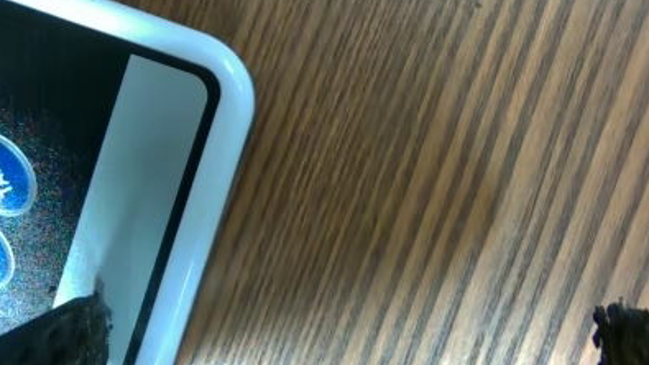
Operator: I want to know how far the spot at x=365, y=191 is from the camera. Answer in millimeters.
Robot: About 120 millimeters.
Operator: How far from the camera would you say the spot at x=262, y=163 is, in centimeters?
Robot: About 11.7 centimeters.
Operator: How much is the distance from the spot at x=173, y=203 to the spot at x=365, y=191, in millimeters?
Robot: About 41 millimeters.
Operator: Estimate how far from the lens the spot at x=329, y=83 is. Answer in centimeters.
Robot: About 11.5 centimeters.
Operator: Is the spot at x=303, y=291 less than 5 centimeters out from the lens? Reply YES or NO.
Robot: NO.
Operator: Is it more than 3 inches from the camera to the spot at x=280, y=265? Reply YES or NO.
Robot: YES.
